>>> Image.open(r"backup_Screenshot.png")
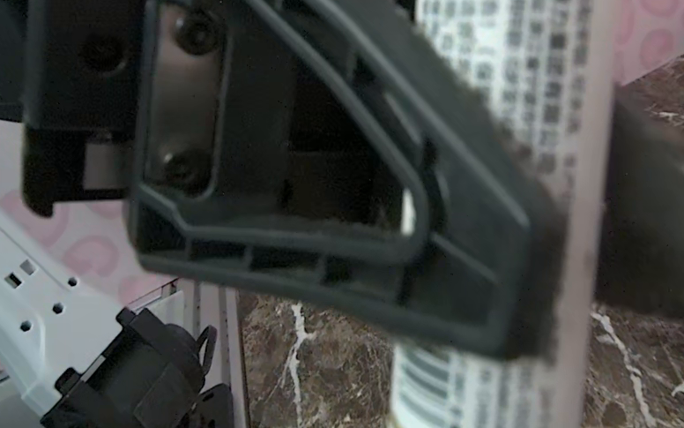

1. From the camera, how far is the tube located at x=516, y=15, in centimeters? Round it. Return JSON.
{"value_cm": 6}
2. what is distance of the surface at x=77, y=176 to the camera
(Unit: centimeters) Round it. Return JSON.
{"value_cm": 12}
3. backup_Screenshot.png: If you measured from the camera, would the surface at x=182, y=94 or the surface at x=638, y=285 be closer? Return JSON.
{"value": "surface at x=638, y=285"}
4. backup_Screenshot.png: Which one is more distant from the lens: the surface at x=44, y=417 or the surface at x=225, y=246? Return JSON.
{"value": "surface at x=44, y=417"}
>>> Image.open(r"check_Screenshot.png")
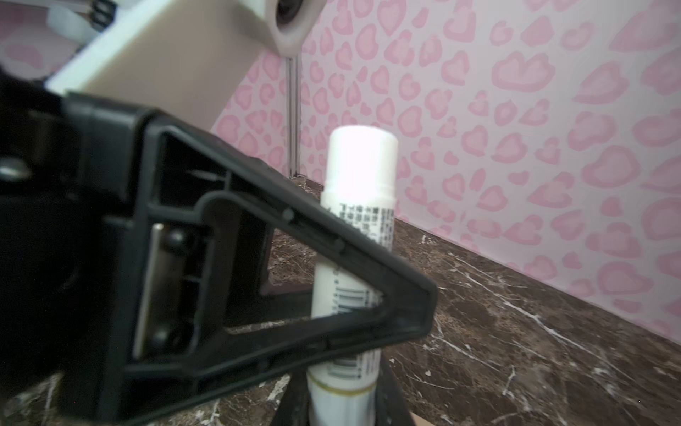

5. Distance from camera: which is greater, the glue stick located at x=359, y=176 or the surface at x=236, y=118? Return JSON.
{"value": "surface at x=236, y=118"}
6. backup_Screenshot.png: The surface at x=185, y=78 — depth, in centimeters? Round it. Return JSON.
{"value_cm": 10}
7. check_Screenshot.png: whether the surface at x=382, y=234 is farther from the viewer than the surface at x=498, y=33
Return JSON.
{"value": false}
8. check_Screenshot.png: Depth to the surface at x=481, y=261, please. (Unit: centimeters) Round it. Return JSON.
{"value_cm": 57}
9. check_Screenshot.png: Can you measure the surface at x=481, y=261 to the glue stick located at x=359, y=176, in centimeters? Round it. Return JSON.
{"value_cm": 61}
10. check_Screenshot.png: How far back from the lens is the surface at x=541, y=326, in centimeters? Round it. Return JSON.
{"value_cm": 43}
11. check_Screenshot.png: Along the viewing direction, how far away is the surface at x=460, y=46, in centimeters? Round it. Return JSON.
{"value_cm": 51}
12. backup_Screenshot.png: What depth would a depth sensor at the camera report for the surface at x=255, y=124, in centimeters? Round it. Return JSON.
{"value_cm": 10}
